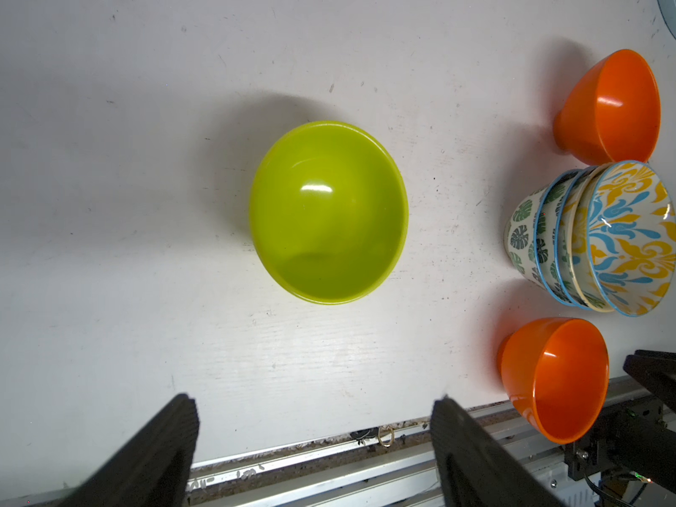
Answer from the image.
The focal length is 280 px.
Answer this for the image: the spot at <324, 113> closer to the camera than the spot at <620, 216>? yep
Would you say the spot at <553, 122> or the spot at <79, 388> is farther from the camera? spot at <553, 122>
Say how far the spot at <79, 388> is from the spot at <367, 429>. Report lengths in inches. Leave out the unit. 9.4
Calculate the distance from the spot at <553, 122> to the spot at <471, 216>. Report lengths in inches. Leave out the unit. 6.3
Which has the lower depth value, the spot at <517, 116> or the spot at <367, 429>? spot at <367, 429>
What distance separates the spot at <471, 216> from the camera? Report lengths in inches. Leave out the unit. 12.0
